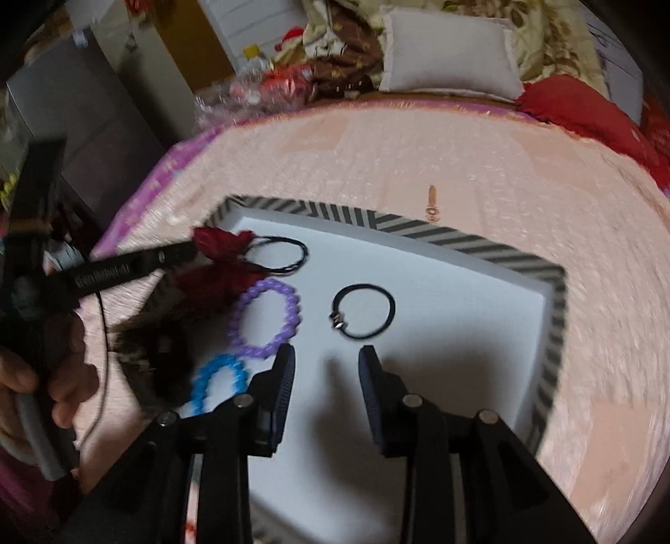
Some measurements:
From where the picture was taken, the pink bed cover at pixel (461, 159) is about 25 centimeters away.
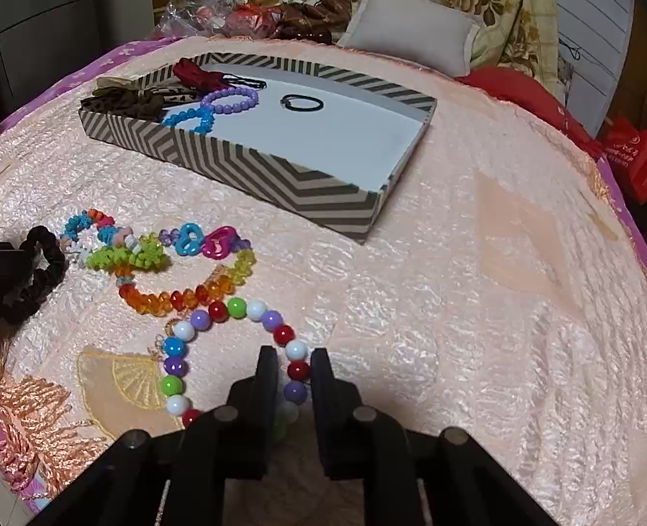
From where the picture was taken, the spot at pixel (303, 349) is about 13 centimeters away.
